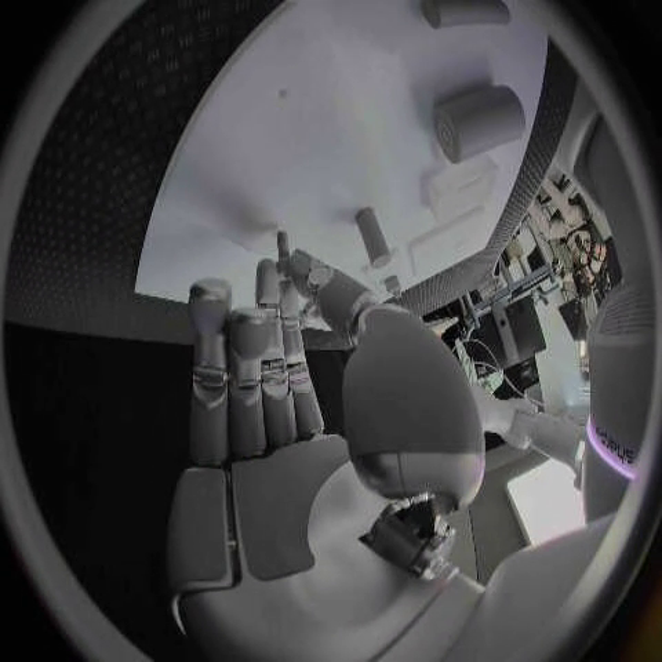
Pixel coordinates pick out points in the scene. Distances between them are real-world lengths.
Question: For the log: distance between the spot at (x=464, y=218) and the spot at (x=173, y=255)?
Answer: Approx. 0.311 m

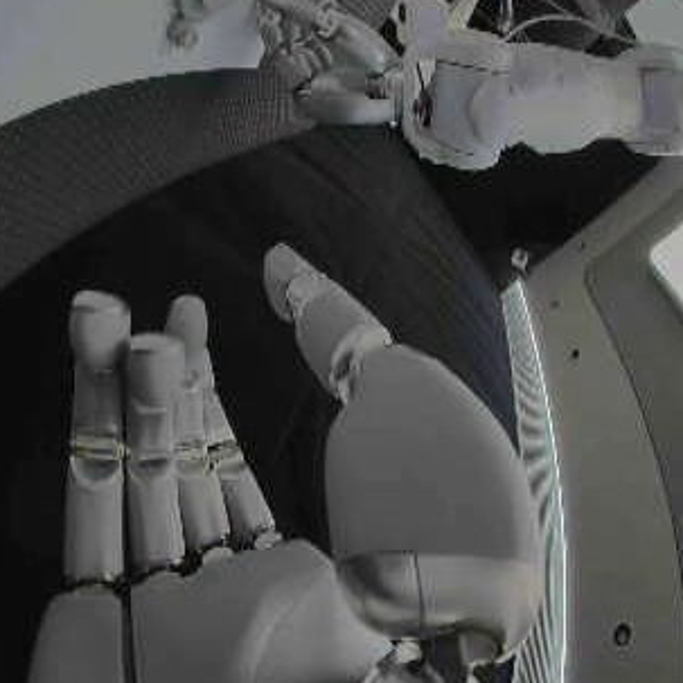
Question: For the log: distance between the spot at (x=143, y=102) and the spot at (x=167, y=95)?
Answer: Approx. 0.030 m

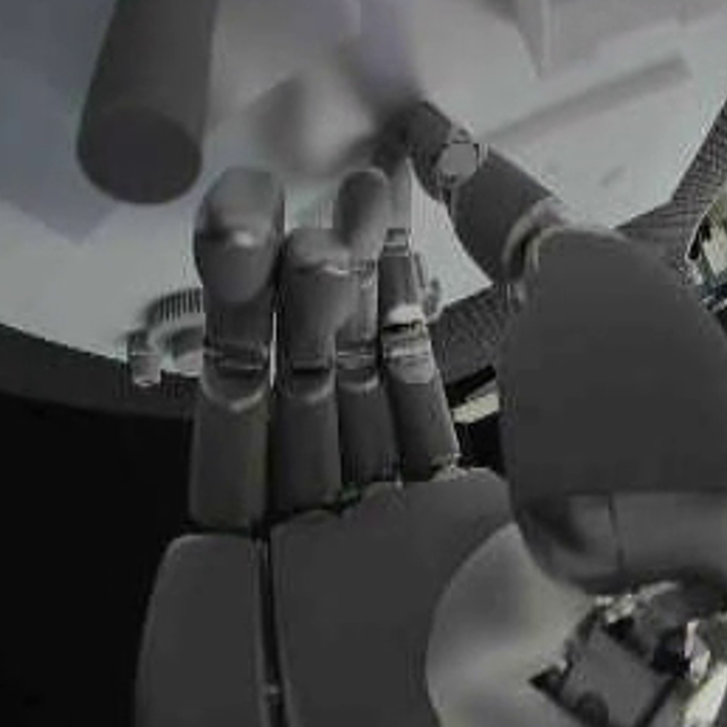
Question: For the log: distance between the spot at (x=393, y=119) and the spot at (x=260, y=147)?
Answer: Approx. 0.044 m

